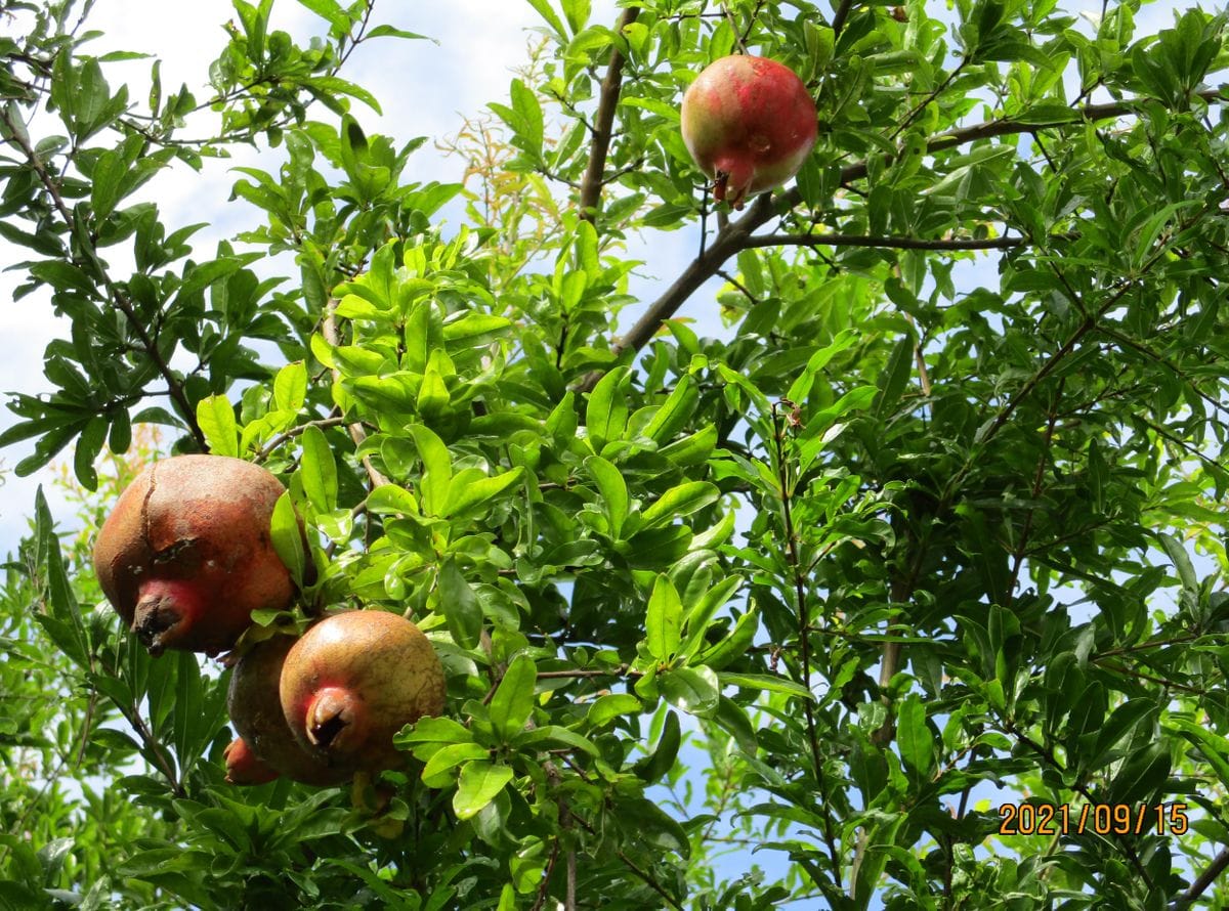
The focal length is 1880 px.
[INFO] real distance the ripe pomegranate at (192, 552) to the thick brown branch at (604, 124): 22.3 in.
[INFO] width of the thick brown branch at (604, 124): 0.5 in.
[INFO] real length of the thin twig at (805, 639): 9.9 in.
[INFO] the ripe pomegranate at (192, 552) width, estimated: 3.6 in.
